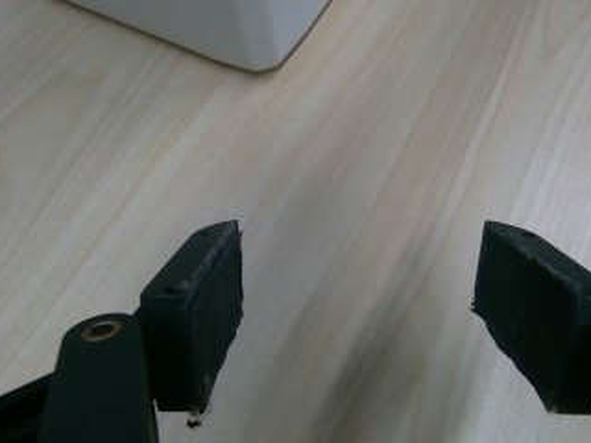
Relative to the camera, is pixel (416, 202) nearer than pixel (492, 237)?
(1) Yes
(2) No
2

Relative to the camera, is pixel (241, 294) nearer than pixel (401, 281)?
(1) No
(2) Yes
2

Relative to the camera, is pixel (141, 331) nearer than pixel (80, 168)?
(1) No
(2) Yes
2

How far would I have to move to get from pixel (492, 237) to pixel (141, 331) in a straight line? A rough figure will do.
3 inches

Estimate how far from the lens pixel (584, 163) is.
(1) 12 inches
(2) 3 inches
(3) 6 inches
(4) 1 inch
3

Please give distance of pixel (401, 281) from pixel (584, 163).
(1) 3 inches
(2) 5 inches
1

